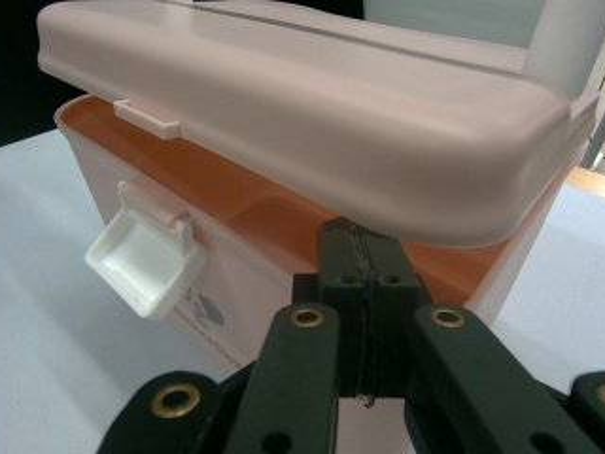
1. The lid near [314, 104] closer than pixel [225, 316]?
yep
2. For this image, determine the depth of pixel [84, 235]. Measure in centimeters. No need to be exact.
about 33 cm
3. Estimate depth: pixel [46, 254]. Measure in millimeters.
about 313 mm
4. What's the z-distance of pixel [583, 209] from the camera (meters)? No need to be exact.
about 0.34 m
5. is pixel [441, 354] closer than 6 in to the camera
yep
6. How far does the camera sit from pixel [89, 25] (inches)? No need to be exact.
about 5 in
